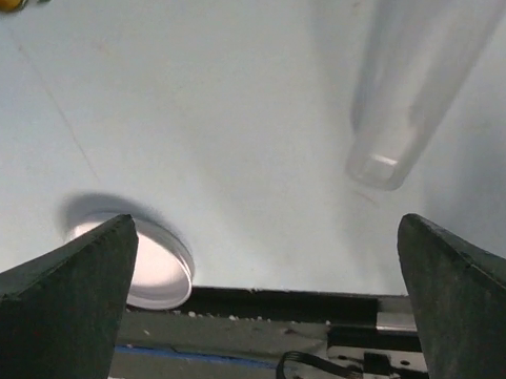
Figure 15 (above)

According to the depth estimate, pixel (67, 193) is 27.4 cm from the camera.
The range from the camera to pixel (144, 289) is 32.2 cm.
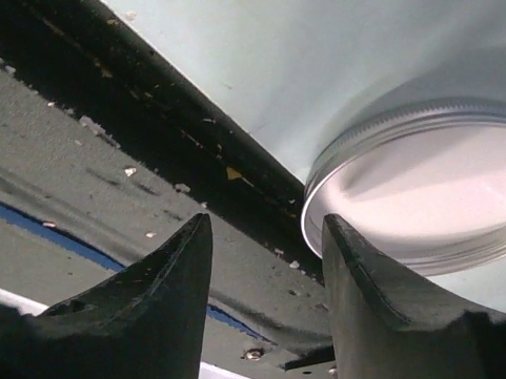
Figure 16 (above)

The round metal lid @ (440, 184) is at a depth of 14.9 cm.
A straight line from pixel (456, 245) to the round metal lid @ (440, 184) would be 4.1 cm long.
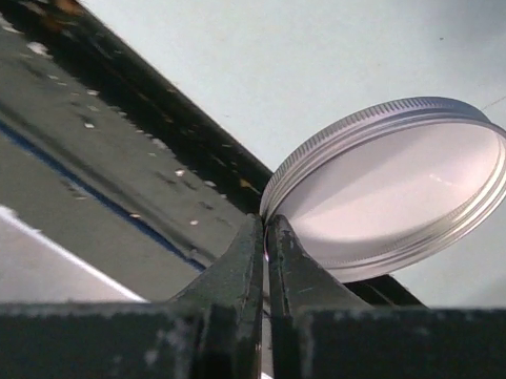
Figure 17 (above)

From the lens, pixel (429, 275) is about 29.0 cm away.
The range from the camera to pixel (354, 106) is 22.0 cm.
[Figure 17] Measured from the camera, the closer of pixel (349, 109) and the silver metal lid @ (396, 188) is the silver metal lid @ (396, 188).
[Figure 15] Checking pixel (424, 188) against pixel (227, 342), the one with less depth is pixel (424, 188).
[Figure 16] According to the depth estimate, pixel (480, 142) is 13.2 cm from the camera.
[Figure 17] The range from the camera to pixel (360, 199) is 14.7 cm.
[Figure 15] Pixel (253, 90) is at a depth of 19.1 cm.
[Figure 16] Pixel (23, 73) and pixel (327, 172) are 8.8 cm apart.
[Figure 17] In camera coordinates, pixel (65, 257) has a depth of 31.8 cm.
